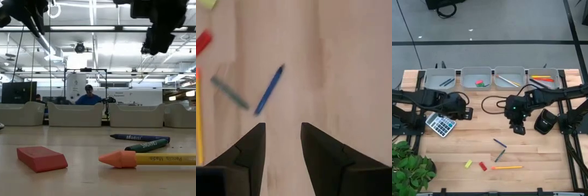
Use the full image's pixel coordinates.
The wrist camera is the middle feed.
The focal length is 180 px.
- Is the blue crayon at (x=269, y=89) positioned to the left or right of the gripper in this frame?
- The blue crayon at (x=269, y=89)? left.
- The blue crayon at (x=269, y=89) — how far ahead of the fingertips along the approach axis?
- Looks like 0.165 m.
